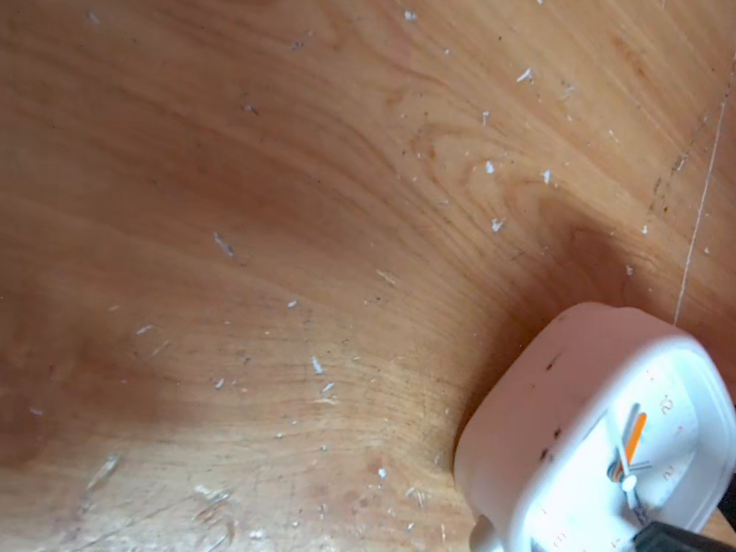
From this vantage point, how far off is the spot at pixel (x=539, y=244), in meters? 0.175 meters
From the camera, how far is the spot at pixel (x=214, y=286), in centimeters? 12.5 centimeters
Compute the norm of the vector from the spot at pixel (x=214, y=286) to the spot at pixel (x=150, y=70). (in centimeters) 4.5 centimeters
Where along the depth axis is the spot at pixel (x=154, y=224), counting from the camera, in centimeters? 11.8 centimeters
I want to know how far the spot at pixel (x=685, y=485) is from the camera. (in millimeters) 183 millimeters
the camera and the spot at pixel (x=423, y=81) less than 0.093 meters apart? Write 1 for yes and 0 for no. 0
